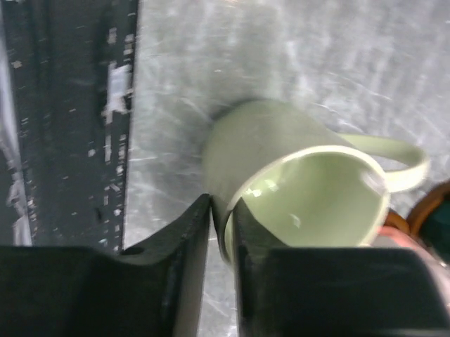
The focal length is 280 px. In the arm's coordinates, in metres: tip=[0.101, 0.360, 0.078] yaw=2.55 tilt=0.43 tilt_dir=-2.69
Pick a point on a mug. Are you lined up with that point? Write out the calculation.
Mug: pixel (310, 182)
Where the gripper would land: (220, 201)
Error right in the image ≈ 0.068 m
Error up in the image ≈ -0.013 m (measured parallel to the ground, though from here the point appears above the landing spot)
Image right, in the arm's axes = (cos(yaw), sin(yaw)) = (cos(2.55), sin(2.55)) = (-0.830, 0.558)
Image up, in the arm's axes = (-sin(yaw), cos(yaw)) = (-0.558, -0.830)
Move = error right × image right + error up × image up = 0.068 × (-0.830, 0.558) + (-0.013) × (-0.558, -0.830) = (-0.049, 0.049) m
Target = tip + move = (0.101, 0.360) + (-0.049, 0.049) = (0.052, 0.409) m
Distance to move = √((-0.049)² + 0.049²) = 0.069 m
Lined up (within 0.02 m)? 0.069 ≥ 0.02, so no
